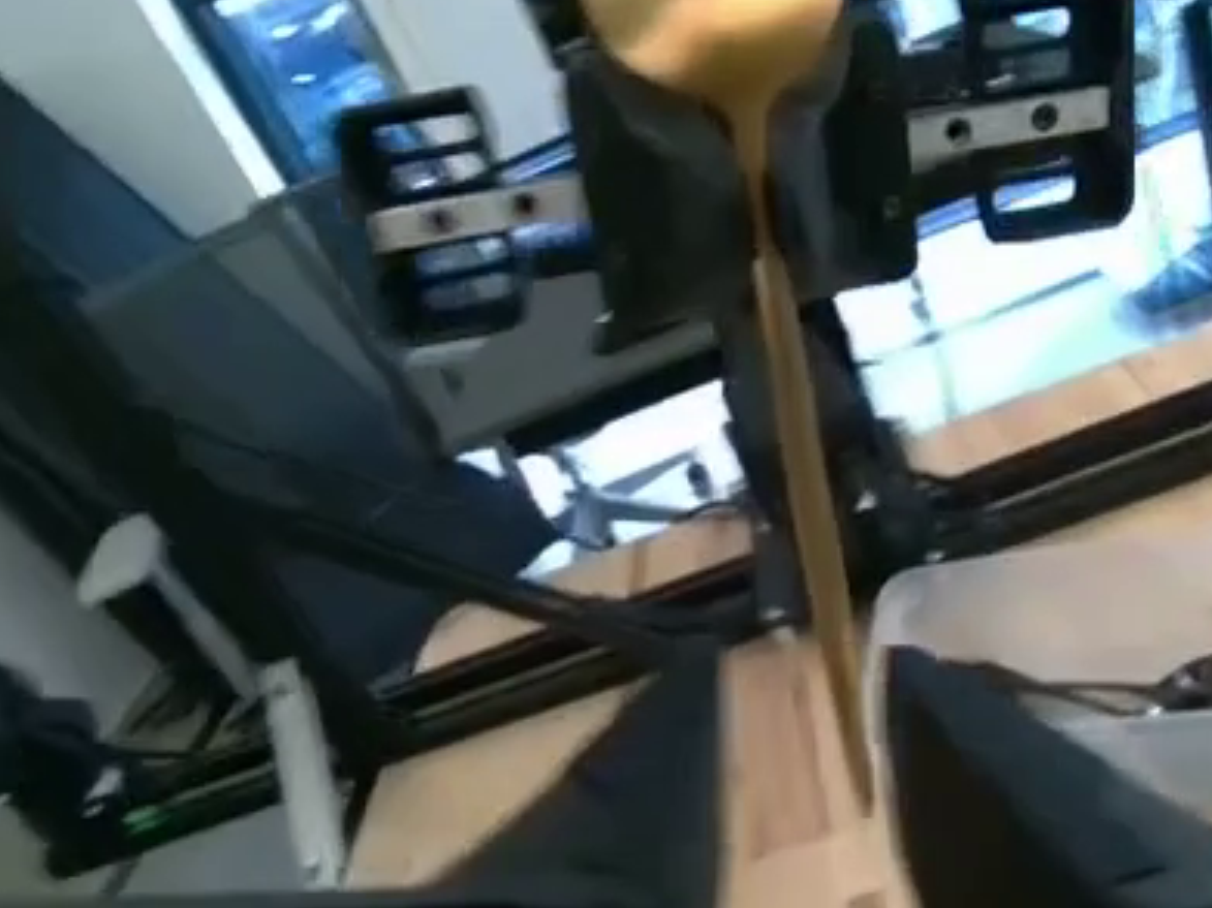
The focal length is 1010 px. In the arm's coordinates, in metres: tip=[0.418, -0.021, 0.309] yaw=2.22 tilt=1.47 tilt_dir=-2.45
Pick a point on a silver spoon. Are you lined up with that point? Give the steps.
Silver spoon: at (1132, 689)
Where the gripper would land, going straight down: below the picture
Error right in the picture ≈ 0.086 m
Error up in the picture ≈ 0.313 m
Picture right, in the arm's axes = (cos(yaw), sin(yaw)) = (cos(2.22), sin(2.22)) = (-0.605, 0.797)
Picture up, in the arm's axes = (-sin(yaw), cos(yaw)) = (-0.797, -0.605)
Move = error right × picture right + error up × picture up = 0.086 × (-0.605, 0.797) + 0.313 × (-0.797, -0.605) = (-0.301, -0.121) m
Target = tip + move = (0.418, -0.021) + (-0.301, -0.121) = (0.117, -0.142) m
Length of the move = √((-0.301)² + (-0.121)²) = 0.324 m
Lined up (within 0.02 m)? 0.324 ≥ 0.02, so no
